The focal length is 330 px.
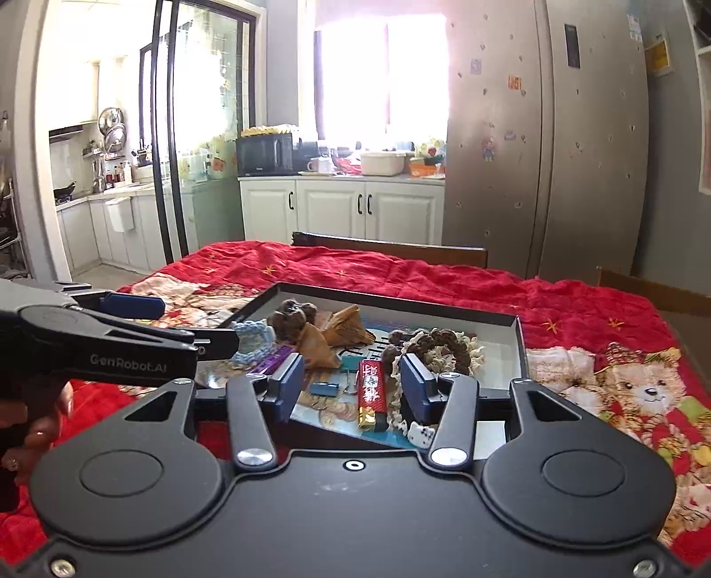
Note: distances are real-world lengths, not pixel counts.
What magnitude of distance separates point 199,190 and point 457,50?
172.7 cm

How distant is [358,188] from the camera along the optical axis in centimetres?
181.7

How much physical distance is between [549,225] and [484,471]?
1395mm

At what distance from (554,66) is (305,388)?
1.409m

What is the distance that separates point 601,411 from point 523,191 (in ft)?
3.742

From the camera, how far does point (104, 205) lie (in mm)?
2556

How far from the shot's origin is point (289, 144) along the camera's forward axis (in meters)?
1.867

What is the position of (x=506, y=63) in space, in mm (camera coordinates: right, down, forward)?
(606, -853, 998)

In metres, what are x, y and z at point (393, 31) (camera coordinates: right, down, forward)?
(0.274, -1.666, 1.761)

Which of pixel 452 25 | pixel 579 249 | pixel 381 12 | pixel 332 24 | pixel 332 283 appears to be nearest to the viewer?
pixel 332 283

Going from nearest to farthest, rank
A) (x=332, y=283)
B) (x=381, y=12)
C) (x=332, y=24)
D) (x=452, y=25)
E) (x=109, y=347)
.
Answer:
(x=109, y=347)
(x=332, y=283)
(x=452, y=25)
(x=381, y=12)
(x=332, y=24)

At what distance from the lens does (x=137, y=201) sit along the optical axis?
91.11 inches

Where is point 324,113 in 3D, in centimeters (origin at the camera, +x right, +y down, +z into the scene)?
(-20.6, -119.8, 218.0)

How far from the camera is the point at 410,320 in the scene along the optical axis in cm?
39.9

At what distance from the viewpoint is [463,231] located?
1.338 metres

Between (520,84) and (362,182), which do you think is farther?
(362,182)

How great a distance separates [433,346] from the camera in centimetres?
30.0

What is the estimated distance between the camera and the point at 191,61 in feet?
5.594

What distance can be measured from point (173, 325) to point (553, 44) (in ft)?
5.012

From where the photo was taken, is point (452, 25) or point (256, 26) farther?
point (256, 26)

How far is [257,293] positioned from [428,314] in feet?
0.891

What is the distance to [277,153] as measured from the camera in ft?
6.287
